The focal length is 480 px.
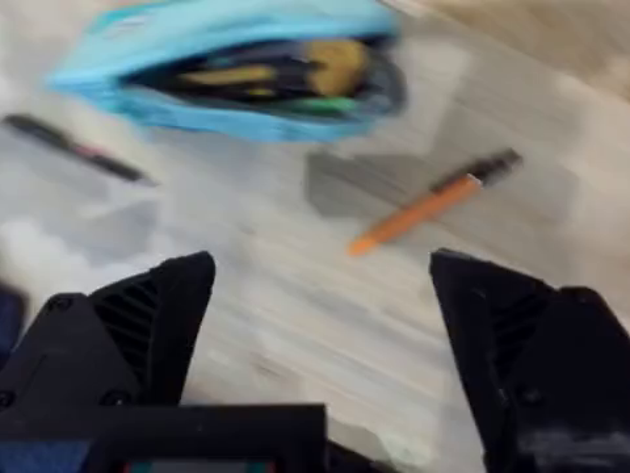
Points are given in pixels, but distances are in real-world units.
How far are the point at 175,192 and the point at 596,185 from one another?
32.8 centimetres

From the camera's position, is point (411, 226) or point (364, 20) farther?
point (411, 226)

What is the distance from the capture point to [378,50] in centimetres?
33.9

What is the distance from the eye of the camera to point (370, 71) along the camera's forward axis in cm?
32.1

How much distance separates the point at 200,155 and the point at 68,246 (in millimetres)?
166

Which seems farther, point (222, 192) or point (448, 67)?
point (222, 192)

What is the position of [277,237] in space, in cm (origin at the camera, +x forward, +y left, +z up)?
(40.6, 3.2, 0.0)

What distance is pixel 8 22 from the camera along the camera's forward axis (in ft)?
1.271

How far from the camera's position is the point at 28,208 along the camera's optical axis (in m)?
0.445

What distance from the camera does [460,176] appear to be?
358 millimetres

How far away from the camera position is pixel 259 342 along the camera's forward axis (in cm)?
44.9

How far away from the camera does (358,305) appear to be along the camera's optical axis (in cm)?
41.5

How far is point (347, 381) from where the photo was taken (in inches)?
17.56

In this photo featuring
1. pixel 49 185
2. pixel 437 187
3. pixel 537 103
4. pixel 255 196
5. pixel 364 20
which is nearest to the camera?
pixel 364 20

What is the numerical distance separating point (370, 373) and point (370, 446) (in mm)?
85

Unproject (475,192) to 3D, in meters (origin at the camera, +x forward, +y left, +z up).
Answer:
(0.361, -0.121, 0.033)

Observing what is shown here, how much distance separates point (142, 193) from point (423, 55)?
0.256 meters

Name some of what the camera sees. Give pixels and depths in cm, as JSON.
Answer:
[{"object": "bag", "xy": [240, 65], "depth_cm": 32.3}]
